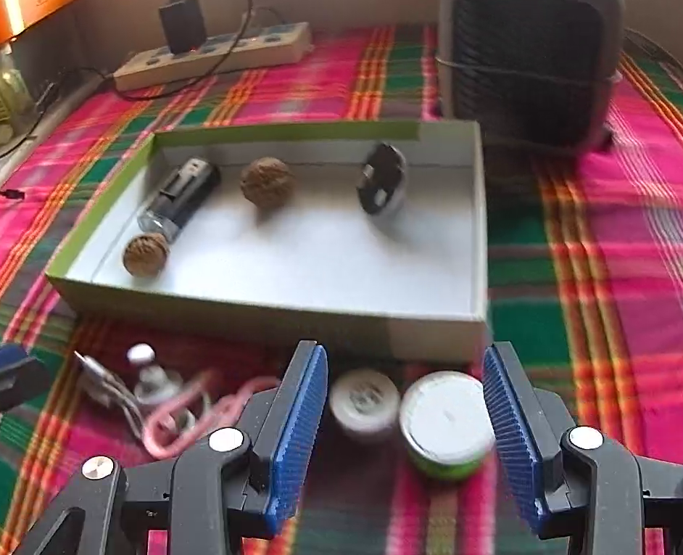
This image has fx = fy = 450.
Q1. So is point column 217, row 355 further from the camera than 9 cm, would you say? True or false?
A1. True.

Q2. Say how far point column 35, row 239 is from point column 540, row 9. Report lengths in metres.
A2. They're about 0.403 m apart.

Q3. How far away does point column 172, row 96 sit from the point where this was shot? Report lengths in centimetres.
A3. 44.5 cm, roughly.

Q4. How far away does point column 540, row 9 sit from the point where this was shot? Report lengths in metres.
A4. Around 0.201 m.

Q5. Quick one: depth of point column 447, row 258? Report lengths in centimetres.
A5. 22.9 cm from the camera.

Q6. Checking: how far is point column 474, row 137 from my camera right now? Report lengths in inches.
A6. I'd estimate 10.0 in.

